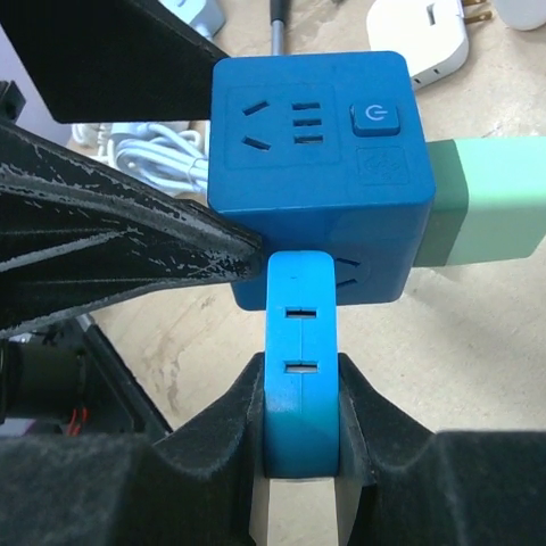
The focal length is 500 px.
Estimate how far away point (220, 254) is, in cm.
12.4
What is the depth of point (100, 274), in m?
0.13
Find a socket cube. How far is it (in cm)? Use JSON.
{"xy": [322, 179], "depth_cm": 12.5}
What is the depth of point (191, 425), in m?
0.08
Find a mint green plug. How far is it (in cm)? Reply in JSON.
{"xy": [503, 193], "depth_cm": 13.9}
